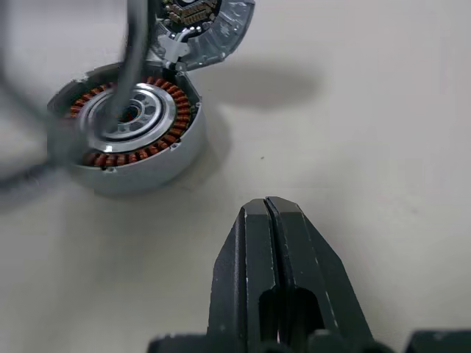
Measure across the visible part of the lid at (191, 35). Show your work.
True size ~ 4.8 cm
Edges: (157, 35), (243, 35)
Size in the image = 243 - 157 = 86 px
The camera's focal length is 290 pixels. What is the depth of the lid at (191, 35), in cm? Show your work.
Distance from the camera = focal length * true size / size in the image = 290 * 4.8 / 86 = 16.2 cm
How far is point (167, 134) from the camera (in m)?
0.14
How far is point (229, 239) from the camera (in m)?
0.08
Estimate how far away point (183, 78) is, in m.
0.16
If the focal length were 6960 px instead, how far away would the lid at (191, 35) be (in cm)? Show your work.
Distance from the camera = focal length * true size / size in the image = 6960 * 4.8 / 86 = 388.5 cm
